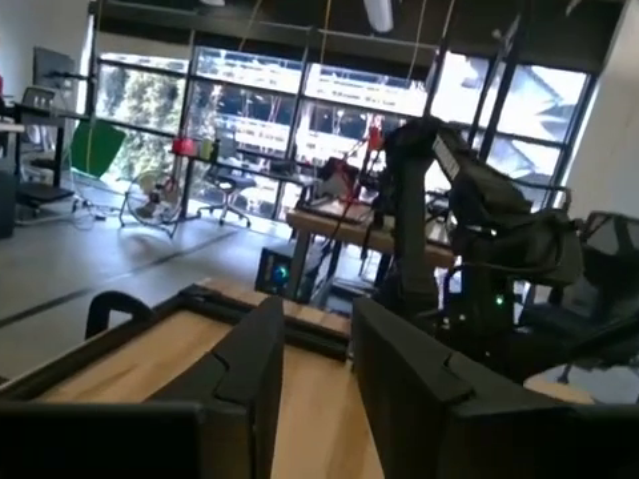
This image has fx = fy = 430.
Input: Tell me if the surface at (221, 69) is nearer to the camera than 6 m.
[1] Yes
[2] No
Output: 1
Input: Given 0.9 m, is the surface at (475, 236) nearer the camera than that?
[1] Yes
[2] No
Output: 1
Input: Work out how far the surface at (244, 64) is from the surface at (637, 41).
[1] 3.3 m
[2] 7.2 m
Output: 1
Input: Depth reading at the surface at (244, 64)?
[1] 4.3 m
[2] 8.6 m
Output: 1
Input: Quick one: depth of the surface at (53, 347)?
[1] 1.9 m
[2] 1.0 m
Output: 1
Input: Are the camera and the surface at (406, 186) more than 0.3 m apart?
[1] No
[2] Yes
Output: 2
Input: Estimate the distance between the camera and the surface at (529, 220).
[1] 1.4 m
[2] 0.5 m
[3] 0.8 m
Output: 2
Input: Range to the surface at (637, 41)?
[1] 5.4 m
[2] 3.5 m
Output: 2
